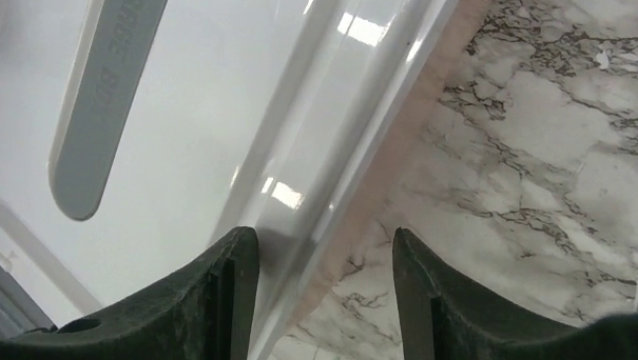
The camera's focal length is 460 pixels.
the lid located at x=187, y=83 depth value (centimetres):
16.0
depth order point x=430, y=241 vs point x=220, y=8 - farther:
point x=430, y=241
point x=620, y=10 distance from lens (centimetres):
22.5
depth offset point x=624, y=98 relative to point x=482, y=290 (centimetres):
13.5
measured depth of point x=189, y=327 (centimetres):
8.3
